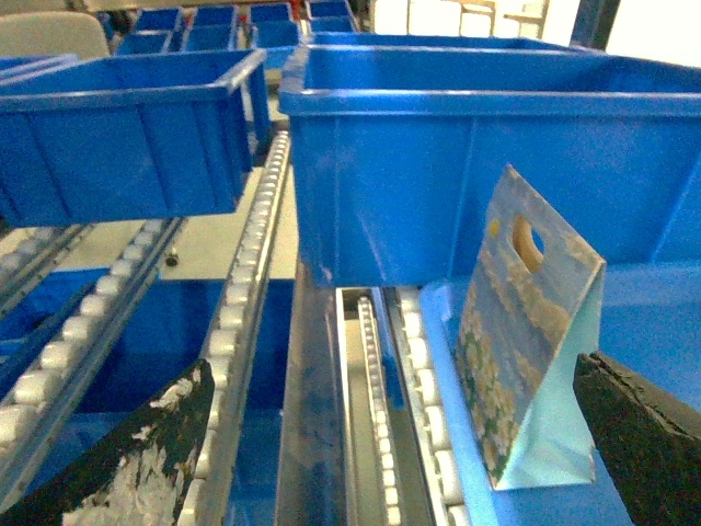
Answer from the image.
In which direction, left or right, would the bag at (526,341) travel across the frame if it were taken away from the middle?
right
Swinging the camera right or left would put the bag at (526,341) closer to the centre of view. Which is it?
right
